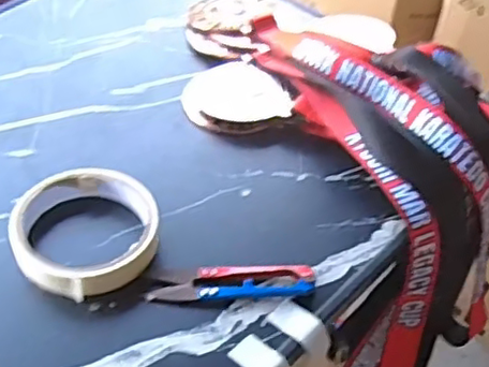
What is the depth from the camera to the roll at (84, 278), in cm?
42.4
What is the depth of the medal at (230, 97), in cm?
51.8
